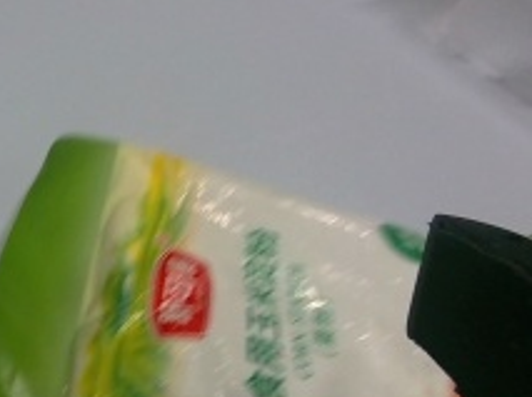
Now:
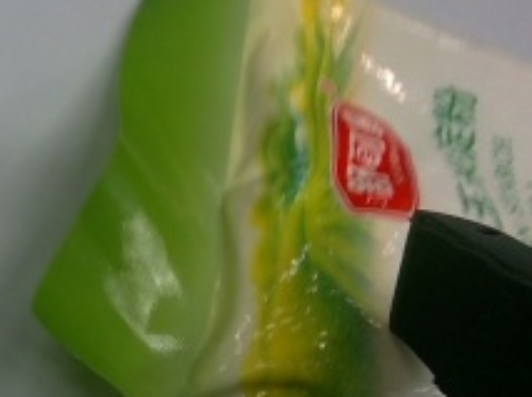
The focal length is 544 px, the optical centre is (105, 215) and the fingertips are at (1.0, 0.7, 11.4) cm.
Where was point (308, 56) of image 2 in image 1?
[148, 217]
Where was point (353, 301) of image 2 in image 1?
out of view
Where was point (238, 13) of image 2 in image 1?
[101, 188]
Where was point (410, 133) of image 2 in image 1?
[223, 268]
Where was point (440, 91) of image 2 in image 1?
[252, 232]
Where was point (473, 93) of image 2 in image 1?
[277, 232]
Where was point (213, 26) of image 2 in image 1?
[80, 200]
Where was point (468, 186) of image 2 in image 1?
[259, 306]
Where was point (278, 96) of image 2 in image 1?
[117, 252]
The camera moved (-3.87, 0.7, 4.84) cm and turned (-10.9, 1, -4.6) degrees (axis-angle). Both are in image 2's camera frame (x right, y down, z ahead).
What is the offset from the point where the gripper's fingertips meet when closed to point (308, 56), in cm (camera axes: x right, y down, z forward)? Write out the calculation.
In image 1: (148, 217)
Lens distortion: small
With the camera's turn undone = (148, 217) rotated by (10.9, -1, 4.6) degrees = (143, 116)
Disparity in x = 143 - 308 = -165 px
Pixels from centre = 143 - 105 = 38 px
Depth = (focal length * move right - pixels from centre * move ahead) / disparity = (544 * (-3.87) - 38 * 4.84) / (-165) = (-2105.28 - 183.92) / (-165) = -2289.2 / (-165) = 13.9 cm
Right of the camera = (x - centre x) * depth / focal length = (308 - 105) * 13.9 / 544 = 5.2 cm
Down from the camera = (y - centre y) * depth / focal length = (56 - 215) * 13.9 / 544 = -4.1 cm
Offset = (right, down, depth) - fingertips = (5.2, -4.1, 13.9) - (1.0, 0.7, 11.4) = (4.2, -4.8, 2.5) cm
Between the fingers? no
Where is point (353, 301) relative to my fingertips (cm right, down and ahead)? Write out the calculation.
In image 1: out of view, so can't triangulate
Estimated depth ≈ 9.3 cm
Right of the camera = (x - centre x) * depth / focal length = (353 - 105) * 9.3 / 544 = 4.2 cm
Down from the camera = (y - centre y) * depth / focal length = (301 - 215) * 9.3 / 544 = 1.5 cm
Offset = (right, down, depth) - fingertips = (4.2, 1.5, 9.3) - (1.0, 0.7, 11.4) = (3.2, 0.8, -2.1) cm
Between the fingers? maybe
